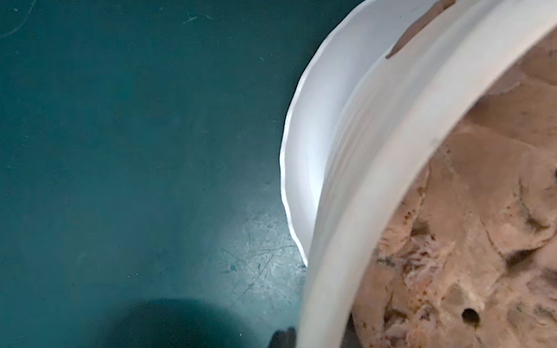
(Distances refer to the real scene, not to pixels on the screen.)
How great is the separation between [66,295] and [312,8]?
25.9 cm

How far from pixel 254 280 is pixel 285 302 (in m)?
0.027

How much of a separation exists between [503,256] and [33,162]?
283 millimetres

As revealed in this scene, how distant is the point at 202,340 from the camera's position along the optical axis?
0.288 meters

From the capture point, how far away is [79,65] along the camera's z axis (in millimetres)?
241

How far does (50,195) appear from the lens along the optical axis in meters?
0.271

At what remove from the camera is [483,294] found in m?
0.107

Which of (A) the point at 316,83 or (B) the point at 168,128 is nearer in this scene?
(A) the point at 316,83

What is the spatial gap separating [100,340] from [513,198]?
0.998 feet

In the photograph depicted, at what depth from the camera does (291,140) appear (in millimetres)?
235

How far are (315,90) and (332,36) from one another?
3.2 centimetres

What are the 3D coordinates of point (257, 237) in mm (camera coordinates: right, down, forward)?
(-13, 40, 258)

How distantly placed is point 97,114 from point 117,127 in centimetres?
1.5

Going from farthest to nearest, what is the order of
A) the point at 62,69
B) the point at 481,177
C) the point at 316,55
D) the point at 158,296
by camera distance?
the point at 158,296, the point at 62,69, the point at 316,55, the point at 481,177

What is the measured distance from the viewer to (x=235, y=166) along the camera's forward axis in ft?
0.803

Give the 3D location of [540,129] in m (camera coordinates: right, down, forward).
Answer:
(0.073, -0.012, 0.093)

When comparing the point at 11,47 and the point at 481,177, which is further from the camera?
the point at 11,47

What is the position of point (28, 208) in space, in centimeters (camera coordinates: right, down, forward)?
(-17.1, 2.1, 27.6)

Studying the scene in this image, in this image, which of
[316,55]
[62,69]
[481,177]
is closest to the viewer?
[481,177]

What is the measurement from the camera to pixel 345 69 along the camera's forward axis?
218 millimetres

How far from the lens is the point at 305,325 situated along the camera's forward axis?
7.1cm

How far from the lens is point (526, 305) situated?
10.7cm

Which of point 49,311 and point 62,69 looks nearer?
point 62,69
